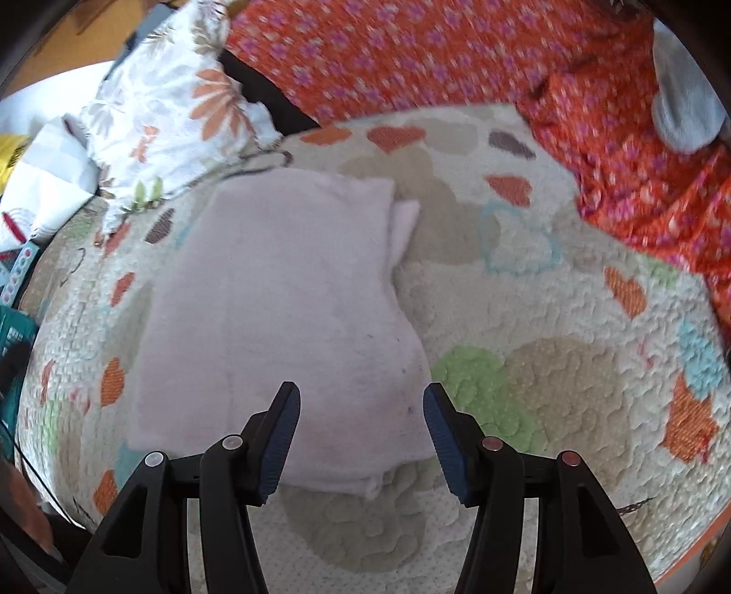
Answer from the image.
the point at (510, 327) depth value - 19 centimeters
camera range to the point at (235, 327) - 18 centimeters
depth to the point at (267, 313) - 18 centimeters
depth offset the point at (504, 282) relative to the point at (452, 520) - 8 centimeters
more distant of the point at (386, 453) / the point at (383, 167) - the point at (383, 167)
